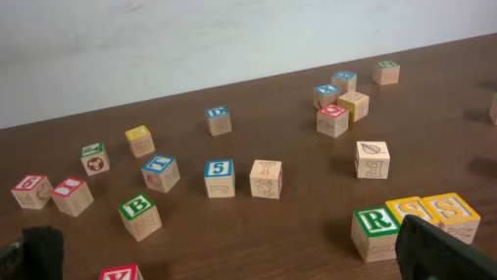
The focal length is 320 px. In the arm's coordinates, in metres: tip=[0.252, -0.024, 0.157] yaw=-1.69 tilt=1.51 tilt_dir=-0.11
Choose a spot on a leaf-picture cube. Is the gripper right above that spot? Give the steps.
Leaf-picture cube: pixel (460, 219)
Where the gripper would land: below the image
Error right in the image ≈ 0.174 m
Error up in the image ≈ 0.118 m
Image right, in the arm's axes = (cos(yaw), sin(yaw)) = (cos(-1.69), sin(-1.69)) = (-0.119, -0.993)
Image up, in the arm's axes = (-sin(yaw), cos(yaw)) = (0.993, -0.119)
Move = error right × image right + error up × image up = 0.174 × (-0.119, -0.993) + 0.118 × (0.993, -0.119) = (0.096, -0.187) m
New position = tip + move = (0.252, -0.024) + (0.096, -0.187) = (0.348, -0.211) m
Distance to move = √(0.096² + (-0.187)²) = 0.210 m
Lined up (within 0.02 m)? 0.210 ≥ 0.02, so no
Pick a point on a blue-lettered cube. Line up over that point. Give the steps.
Blue-lettered cube: pixel (218, 171)
Where the gripper would land: below the image
Error right in the image ≈ -0.022 m
Error up in the image ≈ 0.215 m
Image right, in the arm's axes = (cos(yaw), sin(yaw)) = (cos(-1.69), sin(-1.69)) = (-0.119, -0.993)
Image up, in the arm's axes = (-sin(yaw), cos(yaw)) = (0.993, -0.119)
Move = error right × image right + error up × image up = -0.022 × (-0.119, -0.993) + 0.215 × (0.993, -0.119) = (0.216, -0.004) m
New position = tip + move = (0.252, -0.024) + (0.216, -0.004) = (0.468, -0.028) m
Distance to move = √(0.216² + (-0.004)²) = 0.216 m
Lined up to begin with (within 0.02 m)? 0.216 ≥ 0.02, so no
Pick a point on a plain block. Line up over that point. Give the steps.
Plain block: pixel (371, 156)
Where the gripper would land: below the image
Error right in the image ≈ 0.140 m
Error up in the image ≈ 0.208 m
Image right, in the arm's axes = (cos(yaw), sin(yaw)) = (cos(-1.69), sin(-1.69)) = (-0.119, -0.993)
Image up, in the arm's axes = (-sin(yaw), cos(yaw)) = (0.993, -0.119)
Move = error right × image right + error up × image up = 0.140 × (-0.119, -0.993) + 0.208 × (0.993, -0.119) = (0.190, -0.164) m
New position = tip + move = (0.252, -0.024) + (0.190, -0.164) = (0.442, -0.188) m
Distance to move = √(0.190² + (-0.164)²) = 0.251 m
Lined up to begin with (within 0.02 m)? 0.251 ≥ 0.02, so no
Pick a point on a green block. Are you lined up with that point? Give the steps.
Green block: pixel (377, 220)
Where the gripper would land: below the image
Error right in the image ≈ 0.113 m
Error up in the image ≈ 0.125 m
Image right, in the arm's axes = (cos(yaw), sin(yaw)) = (cos(-1.69), sin(-1.69)) = (-0.119, -0.993)
Image up, in the arm's axes = (-sin(yaw), cos(yaw)) = (0.993, -0.119)
Move = error right × image right + error up × image up = 0.113 × (-0.119, -0.993) + 0.125 × (0.993, -0.119) = (0.111, -0.127) m
New position = tip + move = (0.252, -0.024) + (0.111, -0.127) = (0.363, -0.151) m
Distance to move = √(0.111² + (-0.127)²) = 0.169 m
Lined up (within 0.02 m)? 0.169 ≥ 0.02, so no
